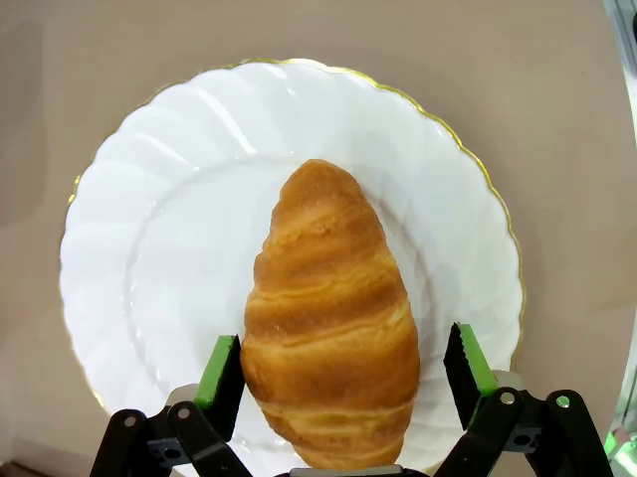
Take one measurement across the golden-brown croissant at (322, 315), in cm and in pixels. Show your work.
Real size ≈ 6.1 cm
Opposite edges: (244, 315), (411, 315)
Size in the image = 411 - 244 = 167 px
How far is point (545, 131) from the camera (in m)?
0.137
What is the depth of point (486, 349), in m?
0.144
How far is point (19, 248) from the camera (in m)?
0.170
